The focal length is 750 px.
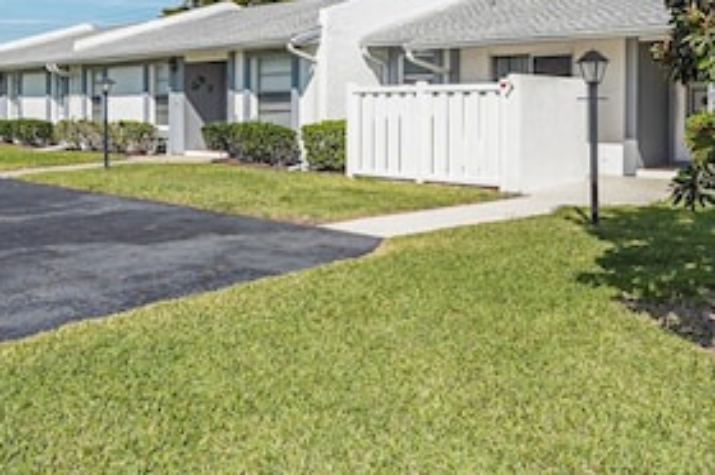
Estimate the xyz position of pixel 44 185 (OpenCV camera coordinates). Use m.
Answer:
(-5.65, -1.02, 13.83)

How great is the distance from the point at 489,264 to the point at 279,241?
251 centimetres

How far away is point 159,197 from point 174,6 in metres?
36.9

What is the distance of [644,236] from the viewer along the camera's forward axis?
7762 millimetres

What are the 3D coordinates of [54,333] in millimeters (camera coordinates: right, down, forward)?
(-1888, 563, 4939)

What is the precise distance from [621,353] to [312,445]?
6.39 ft

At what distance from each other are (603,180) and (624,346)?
29.2ft

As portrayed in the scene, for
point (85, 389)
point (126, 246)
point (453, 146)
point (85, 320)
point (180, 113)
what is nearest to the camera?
point (85, 389)

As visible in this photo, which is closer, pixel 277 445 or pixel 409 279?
pixel 277 445

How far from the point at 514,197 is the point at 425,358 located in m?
7.20

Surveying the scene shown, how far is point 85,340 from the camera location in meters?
4.72

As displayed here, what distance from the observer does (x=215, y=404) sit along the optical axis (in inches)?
146

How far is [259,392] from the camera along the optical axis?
3844mm

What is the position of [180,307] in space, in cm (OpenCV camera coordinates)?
(-123, 45, 544)

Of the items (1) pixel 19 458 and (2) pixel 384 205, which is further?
(2) pixel 384 205

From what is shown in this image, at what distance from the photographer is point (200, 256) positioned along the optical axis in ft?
24.0

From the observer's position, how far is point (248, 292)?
579 cm

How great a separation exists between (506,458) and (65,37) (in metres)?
31.3

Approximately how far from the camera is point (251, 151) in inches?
650

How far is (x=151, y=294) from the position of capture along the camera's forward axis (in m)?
5.94

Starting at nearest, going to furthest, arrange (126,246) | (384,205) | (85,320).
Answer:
(85,320) → (126,246) → (384,205)

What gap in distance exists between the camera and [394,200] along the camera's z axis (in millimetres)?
10826

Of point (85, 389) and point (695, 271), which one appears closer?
point (85, 389)
